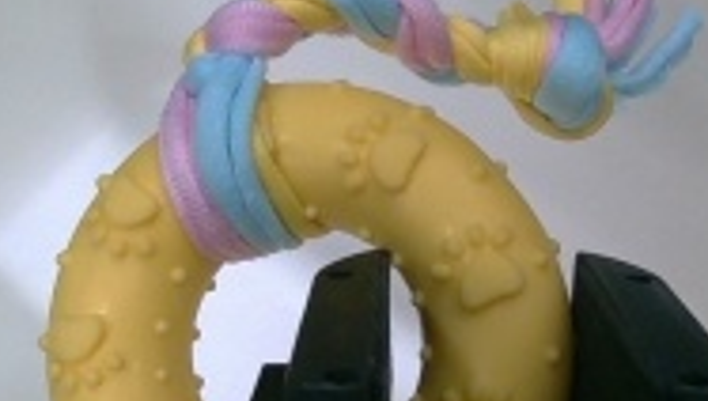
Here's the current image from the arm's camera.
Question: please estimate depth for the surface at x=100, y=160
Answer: 31.8cm

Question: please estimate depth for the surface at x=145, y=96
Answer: 32.3cm

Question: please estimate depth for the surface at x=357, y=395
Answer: 7.3cm

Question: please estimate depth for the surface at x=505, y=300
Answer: 9.1cm

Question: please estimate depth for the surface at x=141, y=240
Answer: 10.0cm

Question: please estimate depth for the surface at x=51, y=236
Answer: 30.4cm

